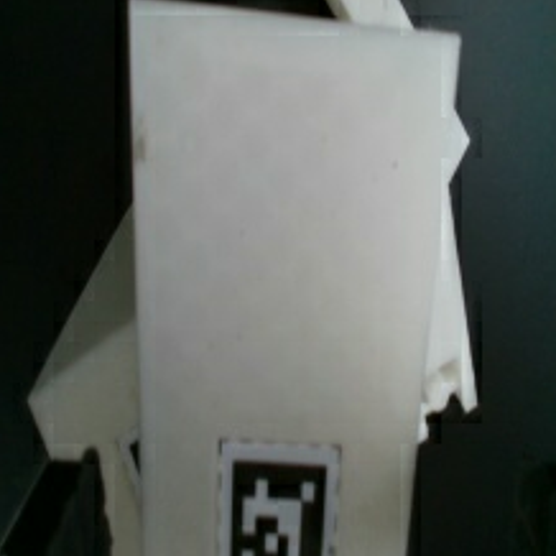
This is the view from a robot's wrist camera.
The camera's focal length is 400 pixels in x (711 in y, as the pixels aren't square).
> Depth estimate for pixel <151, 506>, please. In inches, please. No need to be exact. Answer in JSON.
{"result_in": 3}
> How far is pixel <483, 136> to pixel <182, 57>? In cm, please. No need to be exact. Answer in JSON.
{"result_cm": 24}
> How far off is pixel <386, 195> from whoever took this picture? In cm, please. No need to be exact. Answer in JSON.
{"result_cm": 8}
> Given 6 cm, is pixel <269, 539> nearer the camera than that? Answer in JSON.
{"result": false}
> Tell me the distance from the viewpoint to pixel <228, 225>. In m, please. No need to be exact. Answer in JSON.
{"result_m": 0.08}
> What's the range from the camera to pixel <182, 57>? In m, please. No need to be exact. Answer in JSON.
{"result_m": 0.07}
